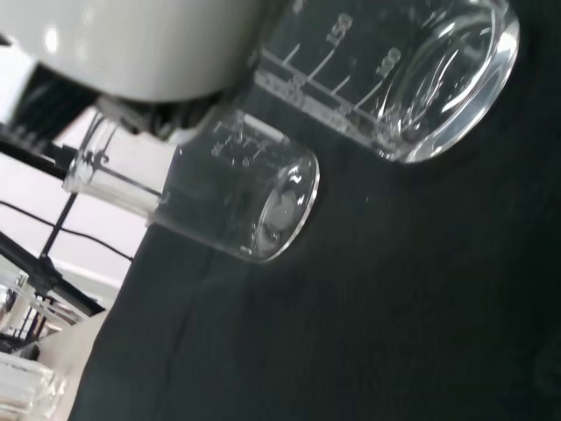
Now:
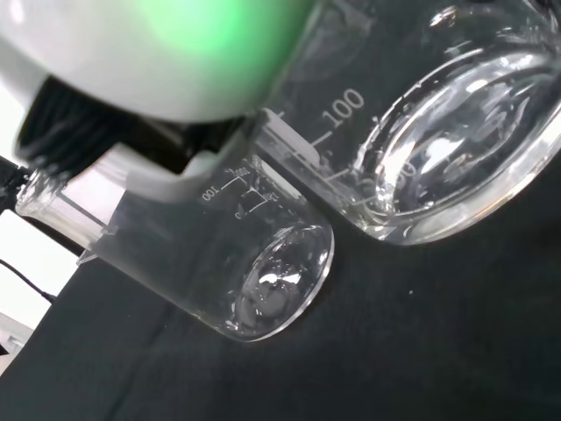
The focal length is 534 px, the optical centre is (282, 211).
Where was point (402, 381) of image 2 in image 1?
[362, 265]
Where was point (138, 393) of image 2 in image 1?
[195, 317]
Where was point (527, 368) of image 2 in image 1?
[434, 237]
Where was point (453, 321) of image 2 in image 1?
[393, 214]
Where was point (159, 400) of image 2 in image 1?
[210, 319]
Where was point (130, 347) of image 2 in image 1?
[187, 285]
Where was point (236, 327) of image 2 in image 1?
[252, 251]
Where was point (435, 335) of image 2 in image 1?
[382, 227]
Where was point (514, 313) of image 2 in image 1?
[429, 199]
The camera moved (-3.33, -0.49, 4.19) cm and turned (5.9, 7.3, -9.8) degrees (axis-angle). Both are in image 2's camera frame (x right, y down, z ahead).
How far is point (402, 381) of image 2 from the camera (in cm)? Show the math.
Match in image 1: (362, 265)
Lens distortion: small
Corrected for the turn = (362, 265) rotated by (-5.9, -7.3, 9.8) degrees = (279, 328)
Parallax in x = 279 - 402 = -123 px
Pixels from centre = 279 - 282 = -3 px
Depth = (focal length · move right - pixels from centre · move ahead) / parallax = (534 · (-3.33) - (-3) · 4.19) / (-123) = (-1778.22 - (-12.57)) / (-123) = -1765.65 / (-123) = 14.4 cm
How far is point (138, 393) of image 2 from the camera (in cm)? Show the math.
Match in image 1: (195, 317)
Lens distortion: small
Corrected for the turn = (195, 317) rotated by (-5.9, -7.3, 9.8) degrees = (97, 356)
Parallax in x = 97 - 138 = -41 px
Pixels from centre = 97 - 282 = -185 px
Depth = (focal length · move right - pixels from centre · move ahead) / parallax = (534 · (-3.33) - (-185) · 4.19) / (-41) = (-1778.22 - (-775.15)) / (-41) = -1003.07 / (-41) = 24.5 cm
